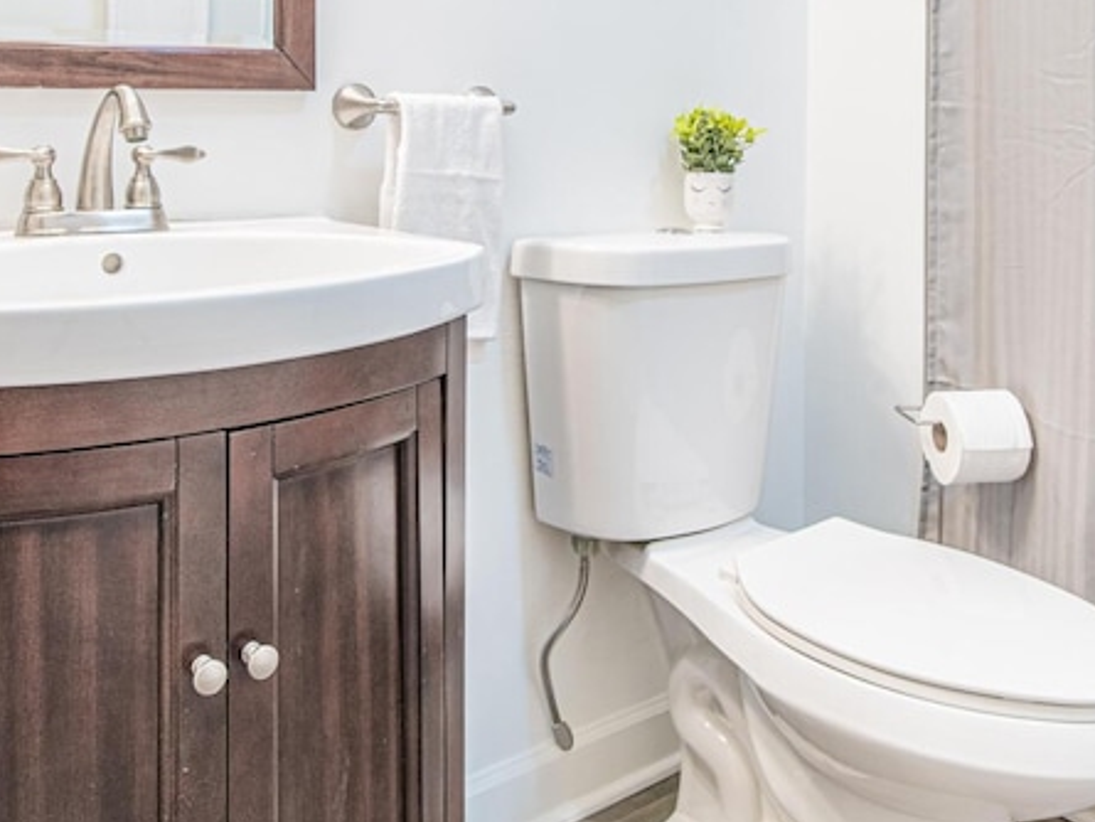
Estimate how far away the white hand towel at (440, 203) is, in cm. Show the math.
Endpoints: (471, 93), (471, 339)
Real size: about 31.3 cm
Size in the image = 339 - 93 = 246 px
Focal length: about 1210 px
Distance = focal length * real size / size in the image = 1210 * 31.3 / 246 = 154.0 cm
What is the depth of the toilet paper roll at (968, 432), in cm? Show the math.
Endpoints: (920, 438), (1033, 438)
Real size: about 16.1 cm
Size in the image = 1033 - 920 = 113 px
Distance = focal length * real size / size in the image = 1210 * 16.1 / 113 = 172.4 cm
